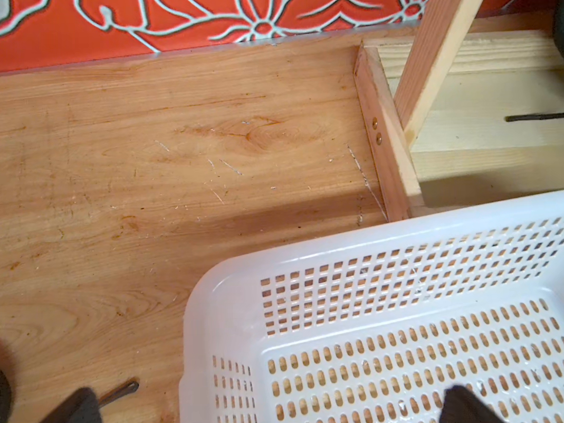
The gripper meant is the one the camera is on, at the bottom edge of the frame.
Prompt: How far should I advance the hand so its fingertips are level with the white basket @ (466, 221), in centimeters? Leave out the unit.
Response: 14.7

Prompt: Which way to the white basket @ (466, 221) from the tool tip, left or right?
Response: right

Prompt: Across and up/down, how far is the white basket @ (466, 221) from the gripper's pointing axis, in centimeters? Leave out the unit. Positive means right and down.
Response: (13.6, 3.1)

